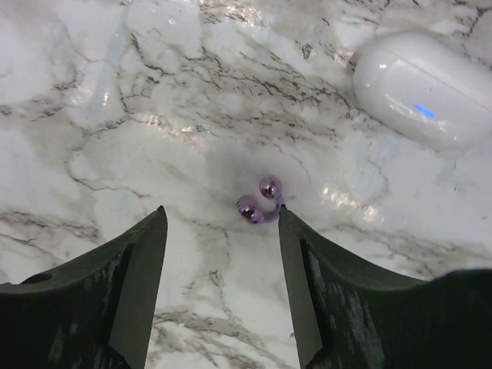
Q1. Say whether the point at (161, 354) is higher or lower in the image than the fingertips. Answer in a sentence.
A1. In the image, the point at (161, 354) appears lower than the fingertips.

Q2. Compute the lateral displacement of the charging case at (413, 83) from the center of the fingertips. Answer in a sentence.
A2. Measured sideways from the fingers, the position of the charging case is 83 mm right.

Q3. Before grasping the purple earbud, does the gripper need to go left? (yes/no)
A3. No.

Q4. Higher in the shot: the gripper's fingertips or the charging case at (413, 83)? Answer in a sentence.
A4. In the shot, the charging case at (413, 83) appears higher than the gripper's fingertips.

